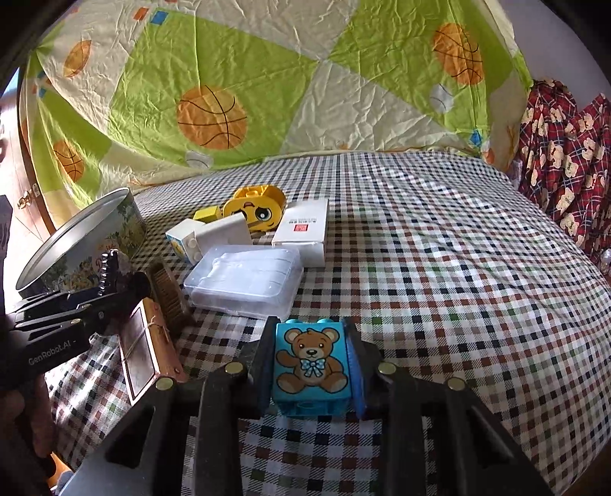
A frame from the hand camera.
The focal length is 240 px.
depth order the checked cloth seen at (439, 267) vs the spot at (178, 374) - farther = checked cloth seen at (439, 267)
depth order the spot at (332, 206) vs the spot at (278, 171) - farther = spot at (278, 171)
depth order the spot at (410, 284) vs the spot at (336, 363) - farther = spot at (410, 284)
depth order the spot at (265, 373) vs the spot at (208, 272) - farther = spot at (208, 272)
3D distance between the checked cloth seen at (439, 267) and the spot at (265, 373) (centimeters) = 15.7
